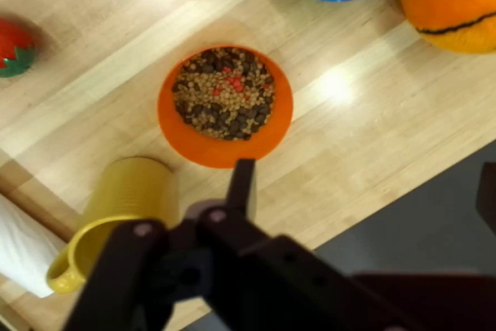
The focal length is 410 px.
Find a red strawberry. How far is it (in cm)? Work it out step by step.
Location: (1, 47)
Endpoints: (2, 18), (2, 77)
Apparent span = 77 - 18 = 59 px
Real span: about 4.6 cm
Depth = focal length * real span / apparent span = 410 * 4.6 / 59 = 32.0 cm
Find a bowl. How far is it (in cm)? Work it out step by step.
Location: (210, 150)
Endpoints: (161, 128), (289, 84)
Apparent span = sqrt((289 - 161)^2 + (128 - 84)^2) = 135 px
Real span: about 12.1 cm
Depth = focal length * real span / apparent span = 410 * 12.1 / 135 = 36.7 cm
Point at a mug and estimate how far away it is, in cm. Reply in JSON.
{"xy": [132, 189], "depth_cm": 36.9}
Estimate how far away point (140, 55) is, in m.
0.37
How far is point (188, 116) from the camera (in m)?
0.39
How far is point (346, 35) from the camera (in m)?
0.40
